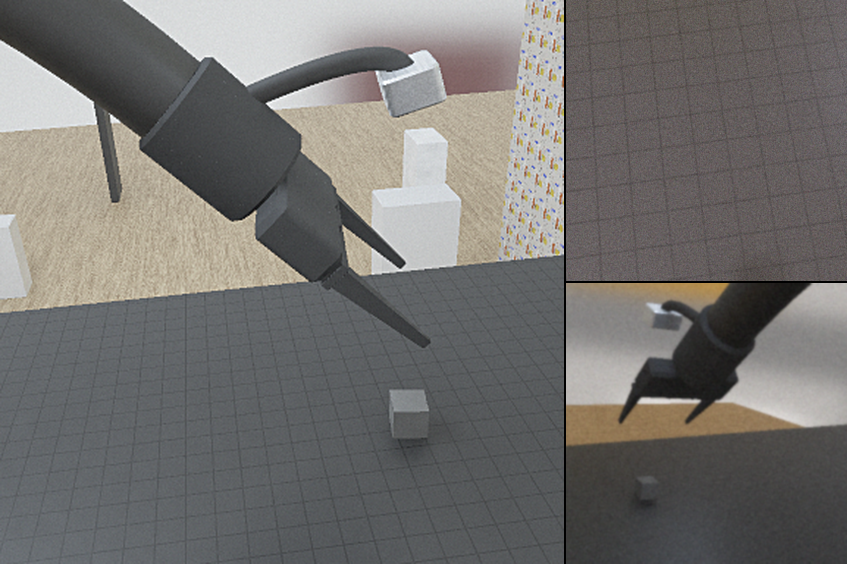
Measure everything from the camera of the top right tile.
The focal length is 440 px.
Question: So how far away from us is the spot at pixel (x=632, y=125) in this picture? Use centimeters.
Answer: I'd say 28.3 centimeters.

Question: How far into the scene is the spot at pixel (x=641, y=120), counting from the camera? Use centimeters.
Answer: Approximately 28.4 centimeters.

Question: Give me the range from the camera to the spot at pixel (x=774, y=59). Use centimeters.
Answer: About 29.7 centimeters from the camera.

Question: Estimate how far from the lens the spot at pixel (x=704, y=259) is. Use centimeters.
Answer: I'd say 24.5 centimeters.

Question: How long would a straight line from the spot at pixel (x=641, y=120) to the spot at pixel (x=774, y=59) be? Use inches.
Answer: Roughly 3.8 inches in a straight line.

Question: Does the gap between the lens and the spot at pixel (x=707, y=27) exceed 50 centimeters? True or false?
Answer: False.

